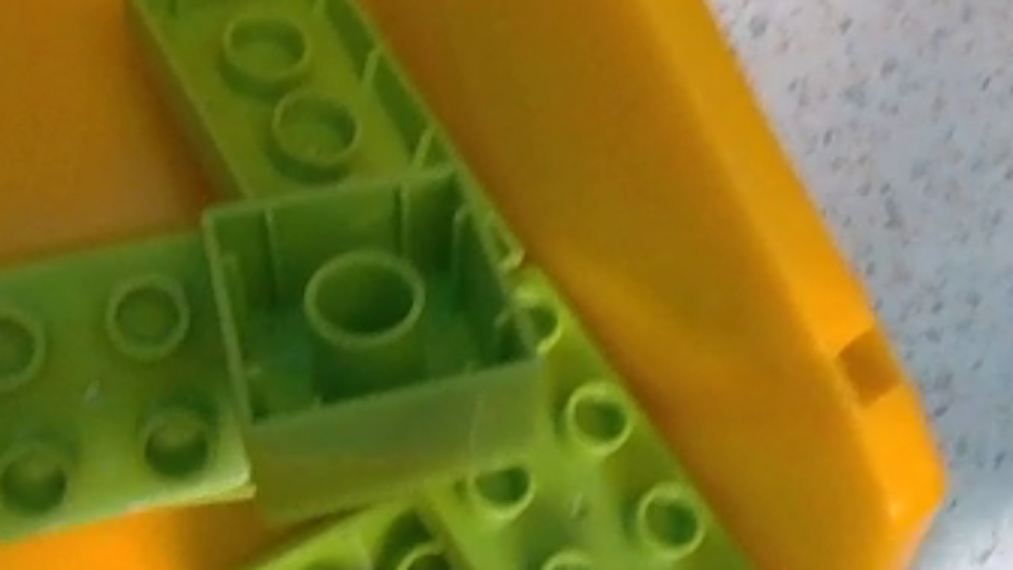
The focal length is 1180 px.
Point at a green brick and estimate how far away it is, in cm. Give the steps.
Location: (76, 372)
Opposite edges: (47, 261), (93, 516)
Size in the image = √((93 − 47)² + (516 − 261)²) = 259 px
Physical size ≈ 3.1 cm
Depth = focal length × physical size ÷ size in the image = 1180 × 3.1 ÷ 259 = 14.1 cm
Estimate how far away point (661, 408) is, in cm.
15.9
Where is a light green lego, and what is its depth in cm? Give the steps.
Location: (384, 366)
Opposite edges: (348, 184), (408, 489)
Size in the image = √((408 − 348)² + (489 − 184)²) = 311 px
Physical size ≈ 3.7 cm
Depth = focal length × physical size ÷ size in the image = 1180 × 3.7 ÷ 311 = 14.0 cm
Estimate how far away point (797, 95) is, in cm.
22.7
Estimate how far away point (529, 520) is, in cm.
15.1
